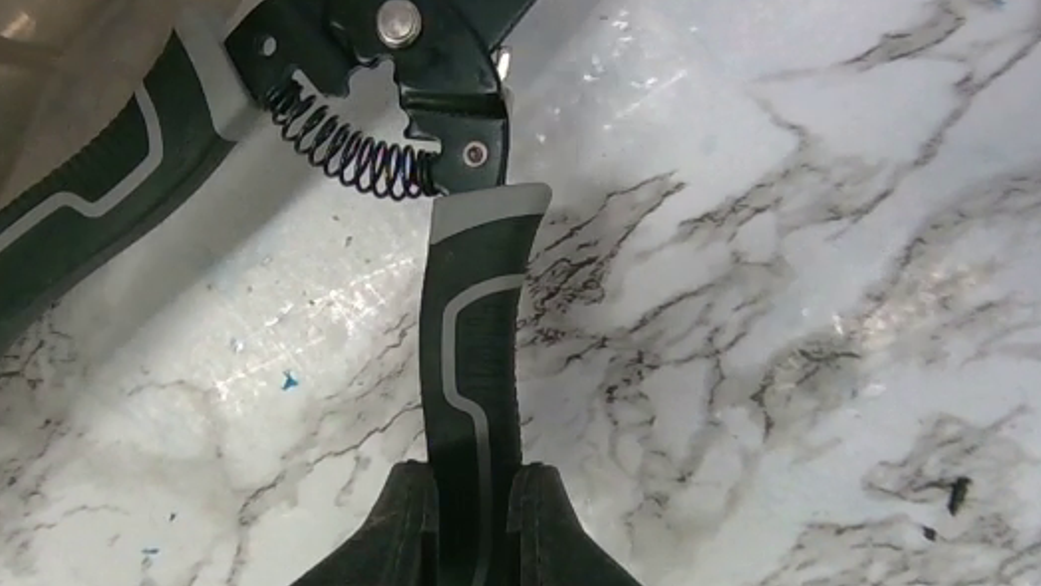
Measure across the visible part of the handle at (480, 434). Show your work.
Real span: about 1.8 cm
Opposite edges: (425, 429), (520, 439)
Apparent span = sqrt((520 - 425)^2 + (439 - 429)^2) = 96 px
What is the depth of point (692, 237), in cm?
16.8
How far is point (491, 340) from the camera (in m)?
0.138
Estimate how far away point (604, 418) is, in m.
0.180
